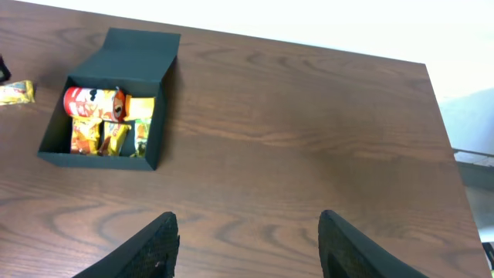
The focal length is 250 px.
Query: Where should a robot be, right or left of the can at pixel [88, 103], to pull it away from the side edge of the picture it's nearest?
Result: right
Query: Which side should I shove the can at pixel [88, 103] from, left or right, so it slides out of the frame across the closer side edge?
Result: right
